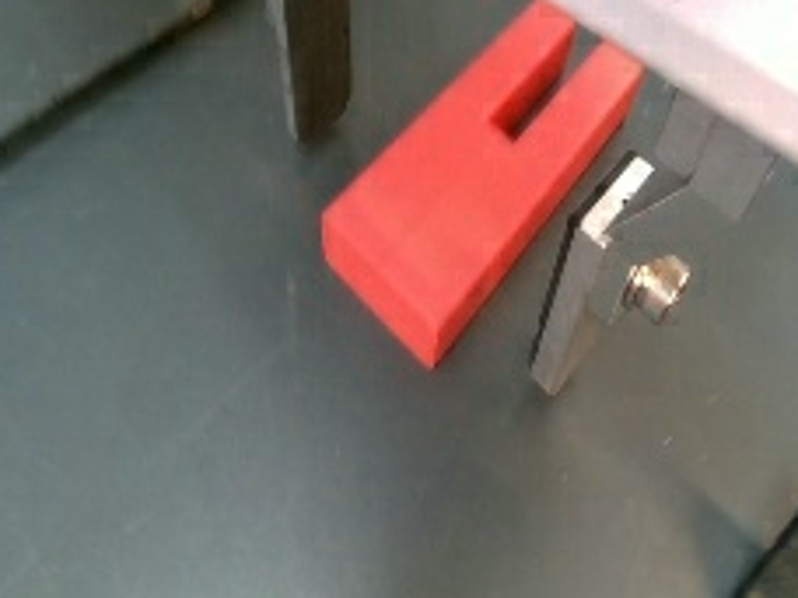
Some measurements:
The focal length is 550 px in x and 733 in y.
**What is the maximum extent of the red board at (442,218)?**
approx. 10.2 centimetres

**What depth would a depth sensor at the camera report for the red board at (442,218)?**
approx. 14.2 centimetres

